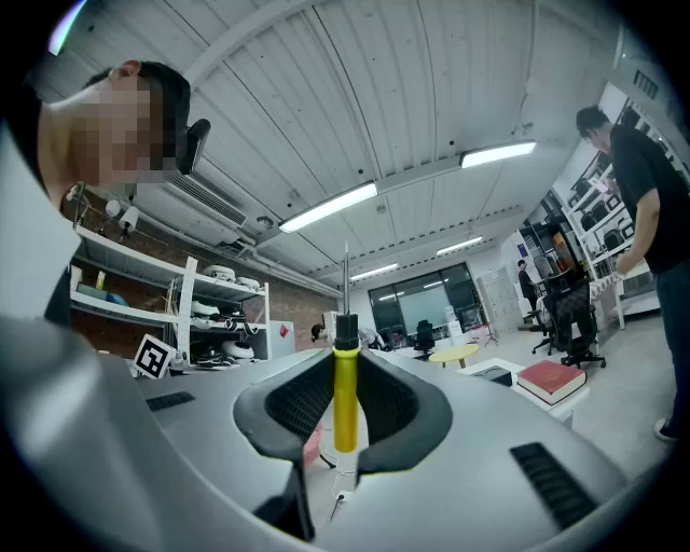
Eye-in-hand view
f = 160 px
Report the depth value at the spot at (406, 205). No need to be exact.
It's about 250 cm away.
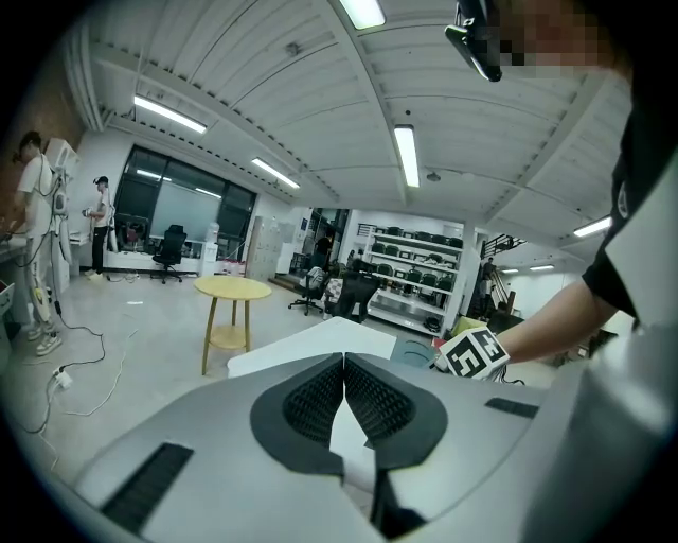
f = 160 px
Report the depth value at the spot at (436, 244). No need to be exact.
It's about 291 cm away.
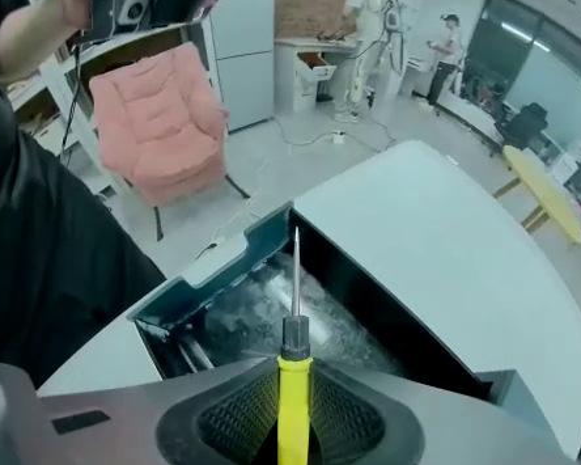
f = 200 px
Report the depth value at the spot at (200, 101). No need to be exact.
It's about 90 cm away.
